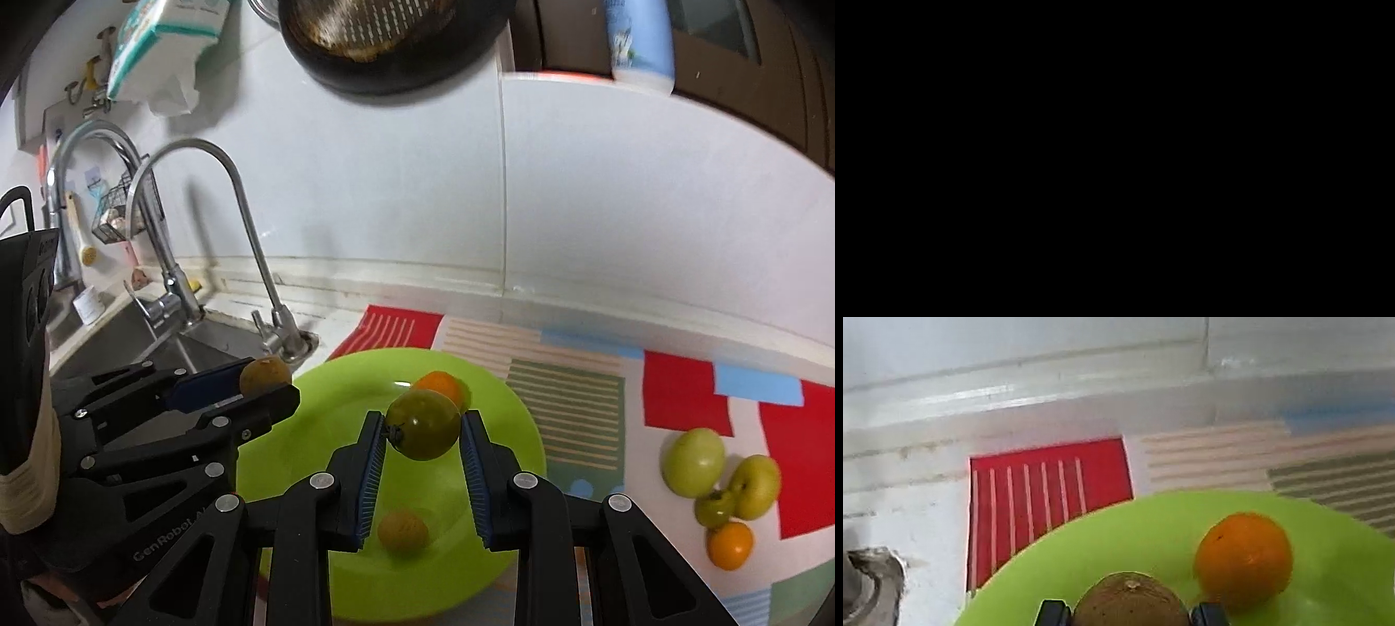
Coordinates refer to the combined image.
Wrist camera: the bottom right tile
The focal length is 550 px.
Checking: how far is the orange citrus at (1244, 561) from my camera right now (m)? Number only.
0.208
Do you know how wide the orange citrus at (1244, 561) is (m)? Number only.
0.041
